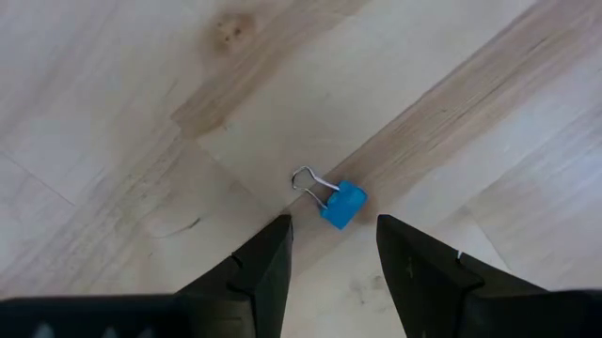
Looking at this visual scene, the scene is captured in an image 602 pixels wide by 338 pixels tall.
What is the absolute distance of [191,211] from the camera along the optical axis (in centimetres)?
9.7

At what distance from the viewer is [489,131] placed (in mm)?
99

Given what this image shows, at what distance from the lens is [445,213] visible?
109 mm

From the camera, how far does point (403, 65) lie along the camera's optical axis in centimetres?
8.8

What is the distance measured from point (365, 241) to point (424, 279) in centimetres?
3.8

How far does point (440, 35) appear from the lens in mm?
86

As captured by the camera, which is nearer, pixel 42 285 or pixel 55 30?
pixel 55 30

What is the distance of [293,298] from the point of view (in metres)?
0.114

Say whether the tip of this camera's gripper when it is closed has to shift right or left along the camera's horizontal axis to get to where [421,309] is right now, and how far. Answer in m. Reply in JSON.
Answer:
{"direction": "right", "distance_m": 0.019}

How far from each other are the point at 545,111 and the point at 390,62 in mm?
56

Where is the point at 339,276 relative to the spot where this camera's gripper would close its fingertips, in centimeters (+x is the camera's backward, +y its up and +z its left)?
(-0.4, -2.0, -0.3)

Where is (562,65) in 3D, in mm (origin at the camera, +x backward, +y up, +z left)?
(-94, 33, -81)

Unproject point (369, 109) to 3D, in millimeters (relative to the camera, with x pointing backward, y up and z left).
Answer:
(-91, 19, -20)

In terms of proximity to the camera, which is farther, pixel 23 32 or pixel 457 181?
pixel 457 181

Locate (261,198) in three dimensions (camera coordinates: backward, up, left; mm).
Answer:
(-98, -9, 14)

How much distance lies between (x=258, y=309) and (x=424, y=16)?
86mm

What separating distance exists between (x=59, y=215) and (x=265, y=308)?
7.2 cm

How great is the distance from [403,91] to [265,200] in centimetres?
5.4

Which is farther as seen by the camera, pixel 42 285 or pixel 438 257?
pixel 42 285

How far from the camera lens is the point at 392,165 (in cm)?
9.9

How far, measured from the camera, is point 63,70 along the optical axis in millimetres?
78

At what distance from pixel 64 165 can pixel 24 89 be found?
0.022 meters

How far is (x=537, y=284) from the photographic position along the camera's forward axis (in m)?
0.127

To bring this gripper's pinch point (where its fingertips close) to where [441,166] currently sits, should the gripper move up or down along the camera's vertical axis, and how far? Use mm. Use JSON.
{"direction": "up", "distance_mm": 21}

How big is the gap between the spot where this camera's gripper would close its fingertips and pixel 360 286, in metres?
0.028
